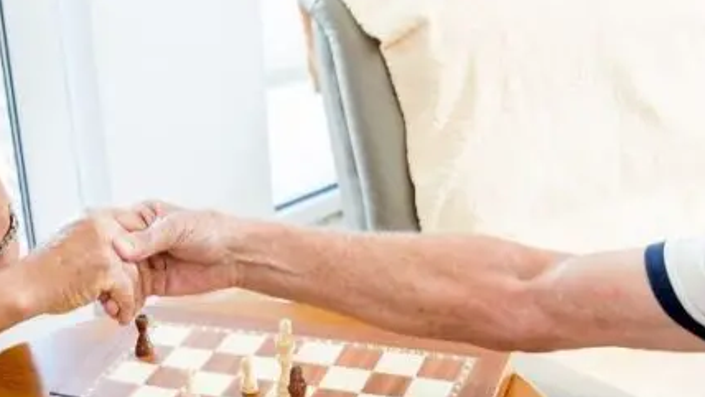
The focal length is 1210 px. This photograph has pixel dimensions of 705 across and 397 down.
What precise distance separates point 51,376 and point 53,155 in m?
1.61

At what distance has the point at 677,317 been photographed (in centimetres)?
140

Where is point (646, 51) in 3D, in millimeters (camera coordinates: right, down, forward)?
(597, -299, 2602)

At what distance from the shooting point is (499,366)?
151cm

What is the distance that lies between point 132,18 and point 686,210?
1.40 m

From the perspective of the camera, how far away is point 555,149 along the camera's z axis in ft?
8.20

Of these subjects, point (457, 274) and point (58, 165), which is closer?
point (457, 274)

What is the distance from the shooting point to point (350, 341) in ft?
5.26

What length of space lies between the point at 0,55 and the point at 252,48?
701 millimetres

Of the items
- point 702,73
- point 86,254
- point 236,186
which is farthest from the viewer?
point 236,186

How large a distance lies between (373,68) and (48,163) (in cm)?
112

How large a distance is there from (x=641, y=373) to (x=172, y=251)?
3.20ft

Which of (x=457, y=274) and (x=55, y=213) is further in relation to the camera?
(x=55, y=213)

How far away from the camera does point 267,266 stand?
1.62 metres

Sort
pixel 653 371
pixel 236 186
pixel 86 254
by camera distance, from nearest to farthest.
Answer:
pixel 86 254, pixel 653 371, pixel 236 186

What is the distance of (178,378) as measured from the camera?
154 cm

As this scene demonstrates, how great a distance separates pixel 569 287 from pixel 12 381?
0.72 metres

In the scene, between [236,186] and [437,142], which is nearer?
[437,142]

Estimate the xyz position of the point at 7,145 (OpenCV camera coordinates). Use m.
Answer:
(-0.93, -0.14, 3.19)

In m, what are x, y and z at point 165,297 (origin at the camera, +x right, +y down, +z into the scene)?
(-0.27, 0.14, 1.72)

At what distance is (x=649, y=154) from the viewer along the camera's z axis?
2593mm

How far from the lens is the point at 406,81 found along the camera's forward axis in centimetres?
236

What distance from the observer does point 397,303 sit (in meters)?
1.56
